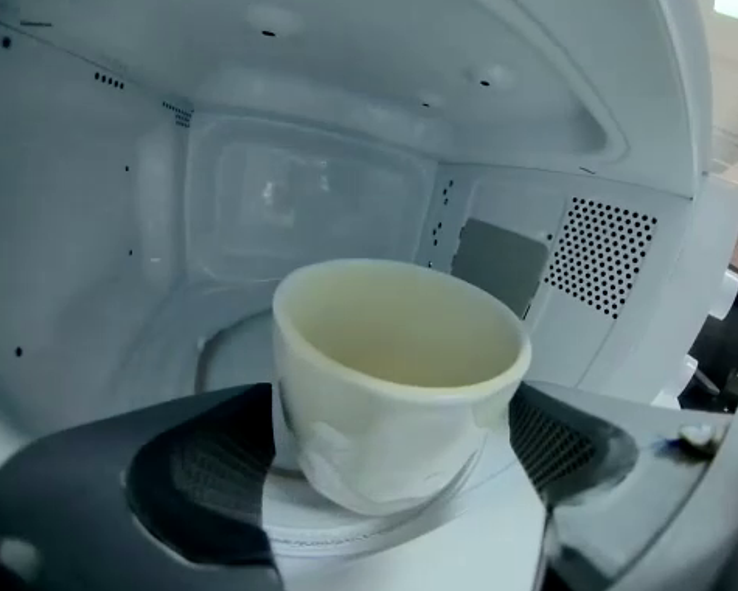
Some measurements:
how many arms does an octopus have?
An octopus has eight arms.
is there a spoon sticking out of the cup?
No, there's no spoon in it.
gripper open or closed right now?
Partly open, around a cup
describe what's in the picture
A gripper with dark textured fingers holds a cream-colored cup inside a white microwave, with a vent of small holes on the right wall.
I'd like the distance from the camera to pixel (617, 209).
8.2cm
